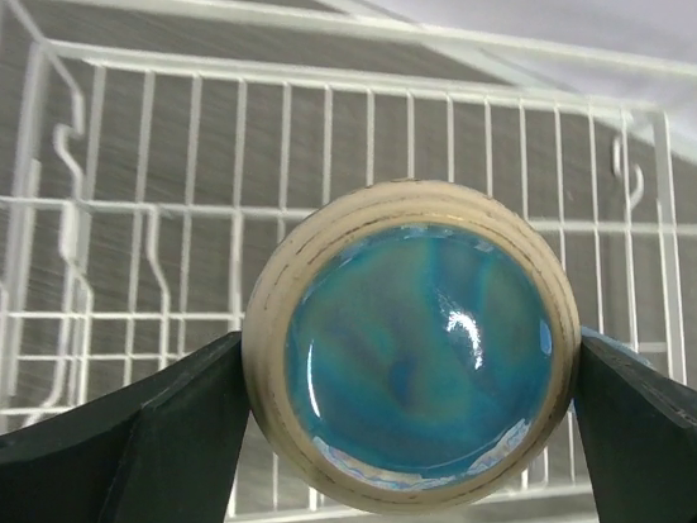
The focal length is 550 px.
**Guess how far the spot at (545, 158) is from the lens.**
approximately 39.0 cm

**How much distance separates the camera from the spot at (452, 51)?**
approximately 40.8 cm

**Determine the distance from the spot at (452, 51) to the spot at (483, 157).**
approximately 9.1 cm

